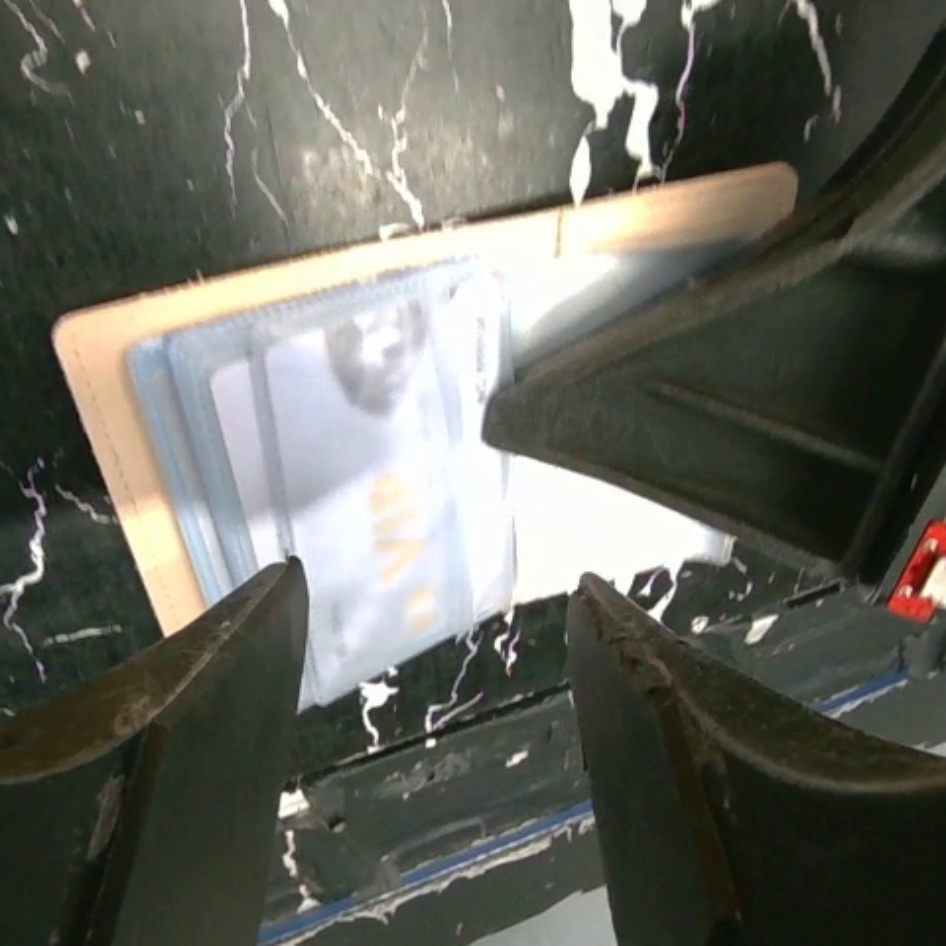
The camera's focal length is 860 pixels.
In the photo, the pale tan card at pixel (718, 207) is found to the right of the gripper.
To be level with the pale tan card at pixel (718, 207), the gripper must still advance 0.09 meters.
